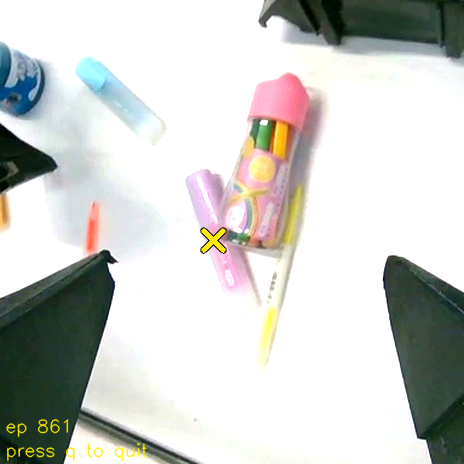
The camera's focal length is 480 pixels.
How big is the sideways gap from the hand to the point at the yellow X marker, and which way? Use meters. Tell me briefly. It's 0.035 m to the left.
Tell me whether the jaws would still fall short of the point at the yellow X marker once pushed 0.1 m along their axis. Yes
